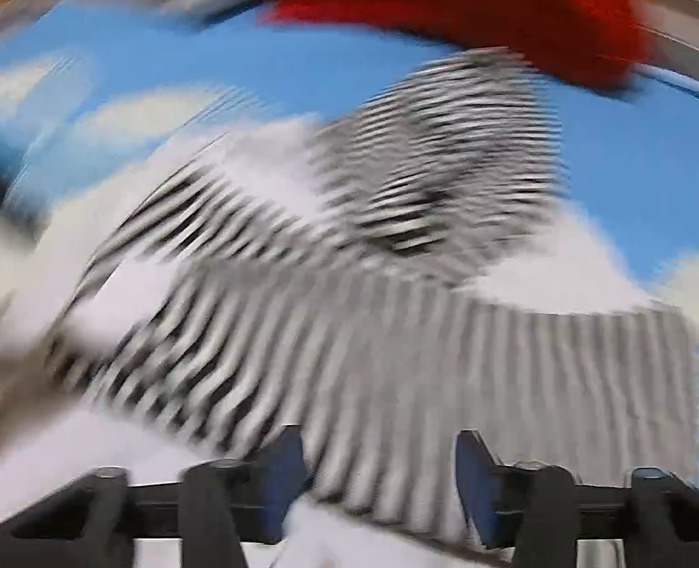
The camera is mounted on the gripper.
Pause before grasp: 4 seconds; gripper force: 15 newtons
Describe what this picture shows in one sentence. A blurry view past two dark gripper fingers shows a striped black-and-white garment with a hood lying on a white and blue surface, with something red behind it.
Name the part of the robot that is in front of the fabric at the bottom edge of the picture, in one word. Gripper
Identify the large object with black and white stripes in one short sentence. It is a striped piece of clothing that appears to have a hood.
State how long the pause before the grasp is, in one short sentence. The pause before the grasp is 4 seconds.
At what distance from the camera does the spot at pixel (x=242, y=151) appear? Measure in inches. Tell me briefly. Roughly 19.2 inches.
